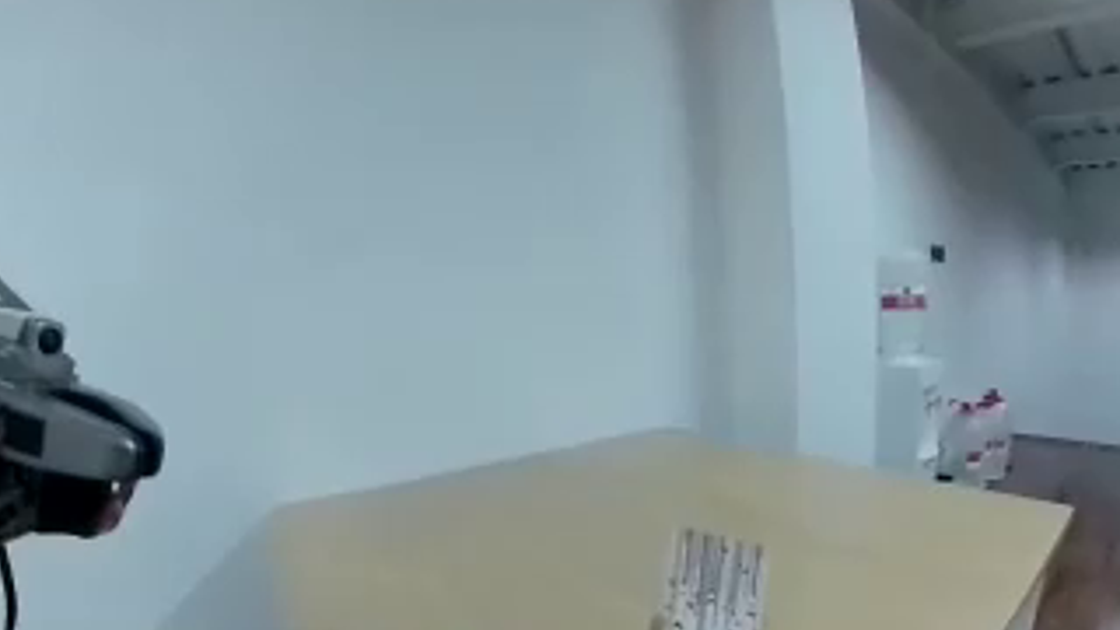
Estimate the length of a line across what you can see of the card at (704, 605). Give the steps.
Real size ≈ 8.1 cm
Opposite edges: (667, 599), (761, 615)
Size in the image = √((761 − 667)² + (615 − 599)²) = 95 px
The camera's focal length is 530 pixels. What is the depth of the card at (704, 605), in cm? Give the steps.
Distance from the camera = focal length × real size ÷ size in the image = 530 × 8.1 ÷ 95 = 45.2 cm
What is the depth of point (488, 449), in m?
1.218
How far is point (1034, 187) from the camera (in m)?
3.999
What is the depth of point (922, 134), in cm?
260.8
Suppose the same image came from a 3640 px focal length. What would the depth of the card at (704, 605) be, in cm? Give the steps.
Distance from the camera = focal length × real size ÷ size in the image = 3640 × 8.1 ÷ 95 = 310.4 cm
